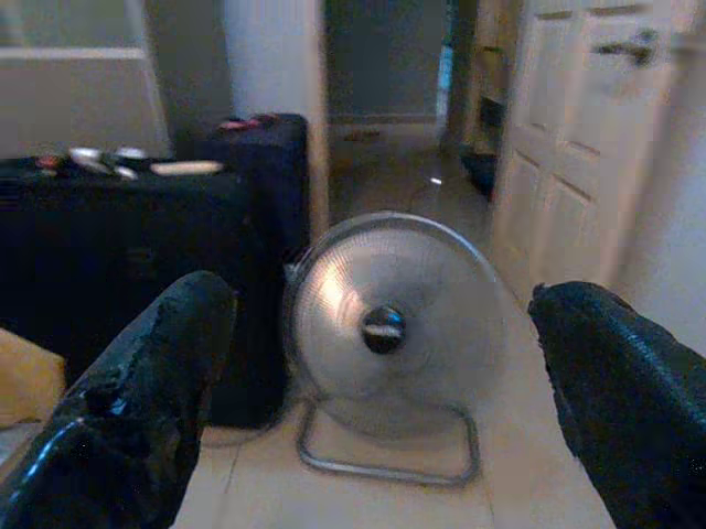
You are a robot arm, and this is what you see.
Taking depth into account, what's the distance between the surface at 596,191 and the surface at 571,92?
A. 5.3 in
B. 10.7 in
B
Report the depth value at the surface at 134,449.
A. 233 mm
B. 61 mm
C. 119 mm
B
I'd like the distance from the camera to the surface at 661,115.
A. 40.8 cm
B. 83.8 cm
B
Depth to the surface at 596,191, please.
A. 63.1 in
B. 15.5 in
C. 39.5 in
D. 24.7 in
C
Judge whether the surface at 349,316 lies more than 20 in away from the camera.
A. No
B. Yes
B
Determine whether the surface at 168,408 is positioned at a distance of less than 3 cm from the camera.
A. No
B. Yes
A
